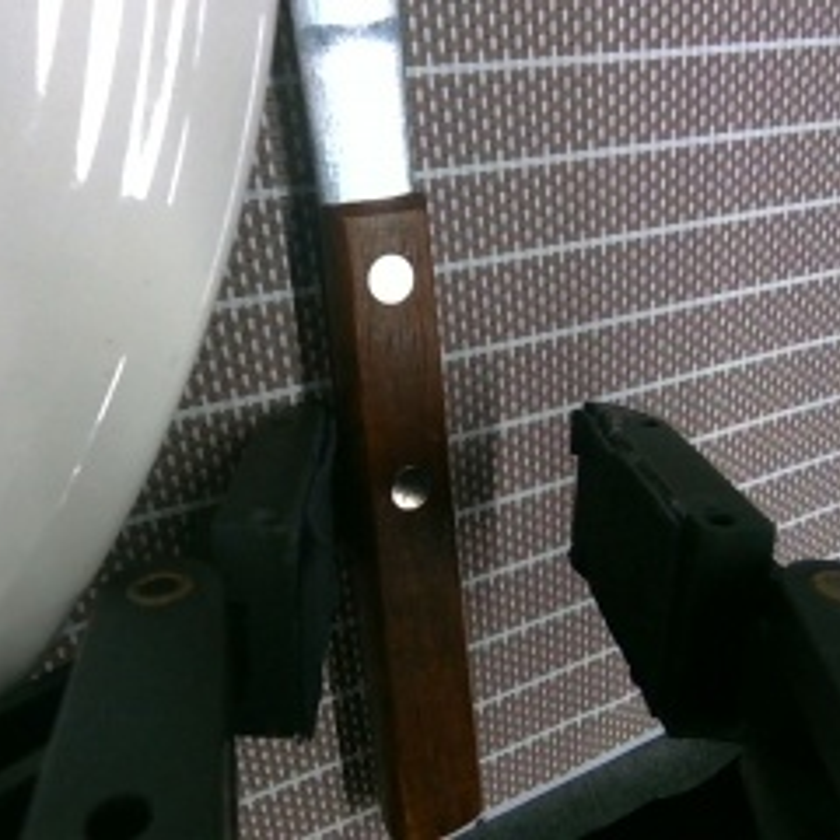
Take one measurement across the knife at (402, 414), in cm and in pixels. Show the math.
Actual span: about 1.2 cm
Opposite edges: (339, 421), (444, 410)
Span in pixels = sqrt((444 - 339)^2 + (421 - 410)^2) = 106 px
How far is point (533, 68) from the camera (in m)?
0.103
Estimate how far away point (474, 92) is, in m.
0.101
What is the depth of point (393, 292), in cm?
7.9
